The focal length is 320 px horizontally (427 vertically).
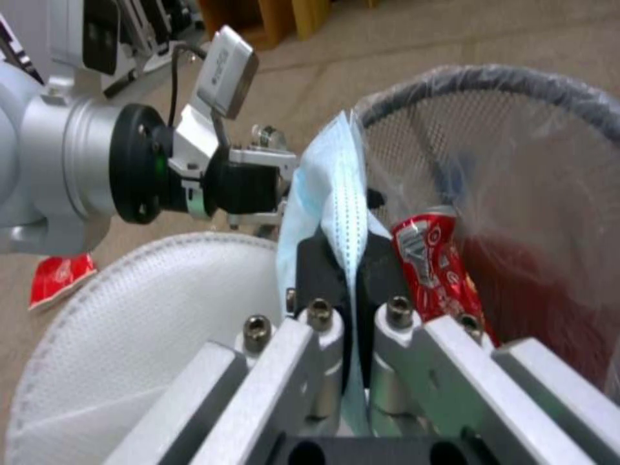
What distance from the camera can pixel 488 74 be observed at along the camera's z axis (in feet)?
0.53

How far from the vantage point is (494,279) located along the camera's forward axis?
20.0cm

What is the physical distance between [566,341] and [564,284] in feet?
0.08

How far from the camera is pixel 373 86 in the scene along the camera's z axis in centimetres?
104.3

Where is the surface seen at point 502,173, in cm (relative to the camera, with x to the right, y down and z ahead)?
(10.7, -2.5, 17.5)

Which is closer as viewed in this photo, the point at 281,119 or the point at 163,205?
the point at 163,205

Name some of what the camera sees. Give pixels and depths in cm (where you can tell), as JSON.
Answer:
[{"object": "red packet", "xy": [61, 274], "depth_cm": 82.9}, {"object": "white slipper", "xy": [148, 336]}, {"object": "light-blue face mask", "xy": [339, 206], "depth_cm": 11.3}, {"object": "crushed red can", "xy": [430, 265], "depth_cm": 19.8}]

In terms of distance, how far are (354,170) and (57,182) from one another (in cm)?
20.7

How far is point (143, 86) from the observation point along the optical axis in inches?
81.67

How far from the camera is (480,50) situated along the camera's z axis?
3.226 ft

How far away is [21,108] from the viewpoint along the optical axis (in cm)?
21.1

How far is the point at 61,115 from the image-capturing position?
20.9 cm

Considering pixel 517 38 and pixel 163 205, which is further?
pixel 517 38

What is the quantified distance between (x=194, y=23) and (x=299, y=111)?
2312 millimetres

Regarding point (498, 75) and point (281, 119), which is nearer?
point (498, 75)

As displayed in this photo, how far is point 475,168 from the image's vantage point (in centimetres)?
18.9

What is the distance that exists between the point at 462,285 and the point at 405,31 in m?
1.27

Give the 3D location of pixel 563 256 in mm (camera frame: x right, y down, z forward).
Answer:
(126, 8, 155)
